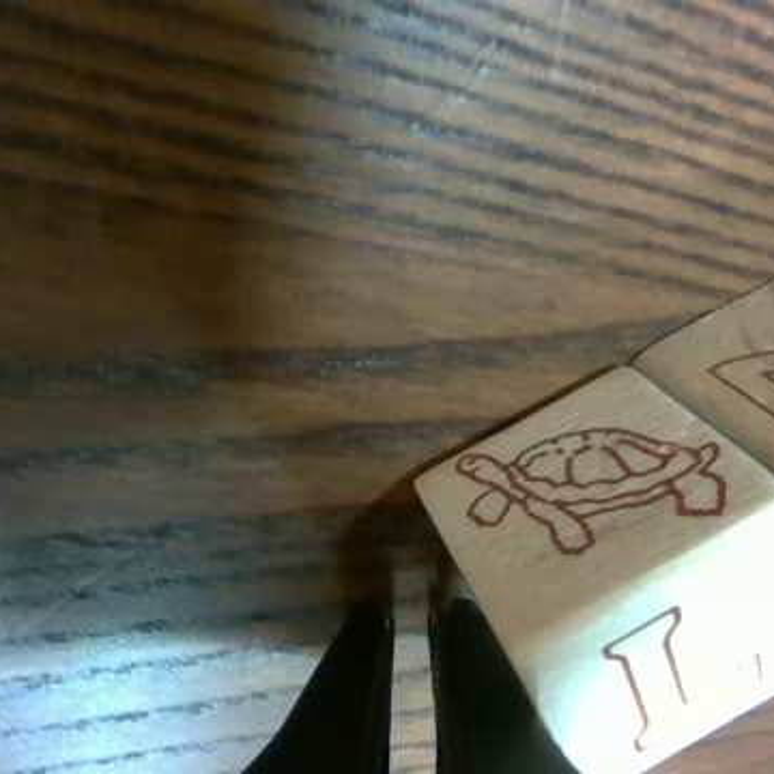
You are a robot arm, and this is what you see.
Question: How far is the turtle block at [600, 484] laterally from where the fingertips are? Tell me briefly.
Answer: 2.2 centimetres to the right.

Question: In the tool frame, what's the up/down move from the current aim to the turtle block at [600, 484]? Answer in a sentence.
Answer: You need 2.9 centimetres up.

